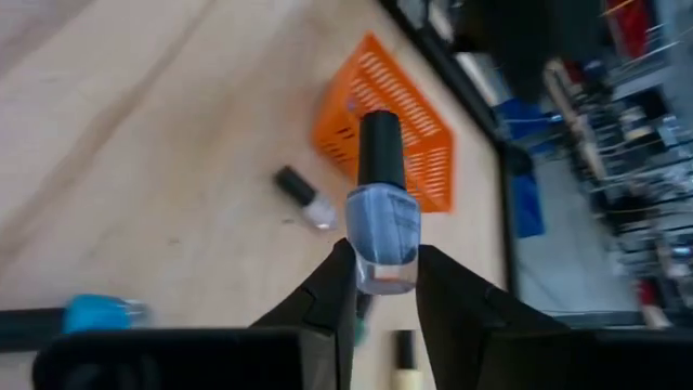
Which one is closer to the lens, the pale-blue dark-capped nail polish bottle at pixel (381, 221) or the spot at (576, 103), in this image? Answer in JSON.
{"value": "pale-blue dark-capped nail polish bottle at pixel (381, 221)"}
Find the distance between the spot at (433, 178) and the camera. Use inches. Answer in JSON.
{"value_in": 14}
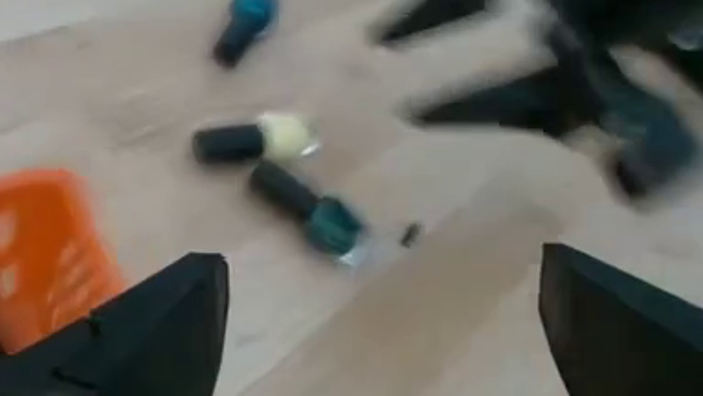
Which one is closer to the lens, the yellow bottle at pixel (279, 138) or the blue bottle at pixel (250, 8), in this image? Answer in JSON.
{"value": "yellow bottle"}
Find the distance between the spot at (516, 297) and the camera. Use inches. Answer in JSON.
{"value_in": 12}
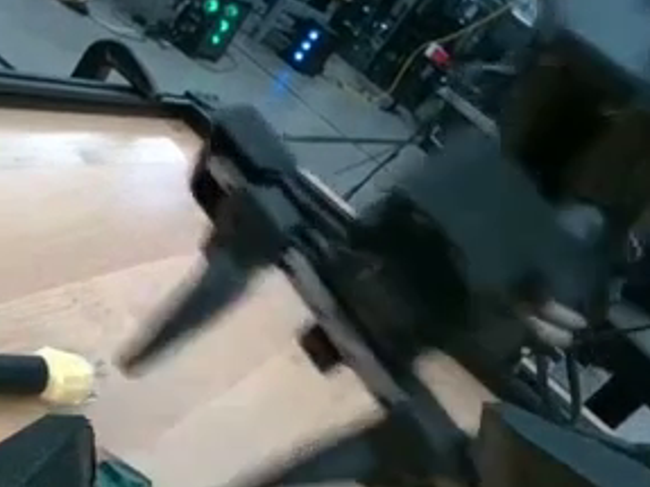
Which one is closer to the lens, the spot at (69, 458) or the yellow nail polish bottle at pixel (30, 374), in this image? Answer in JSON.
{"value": "spot at (69, 458)"}
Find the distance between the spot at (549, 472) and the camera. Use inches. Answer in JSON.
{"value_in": 4}
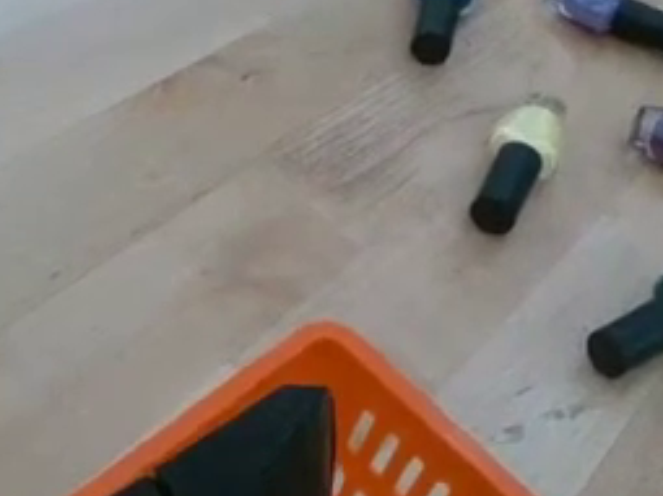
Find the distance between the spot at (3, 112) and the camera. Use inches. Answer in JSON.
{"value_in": 11}
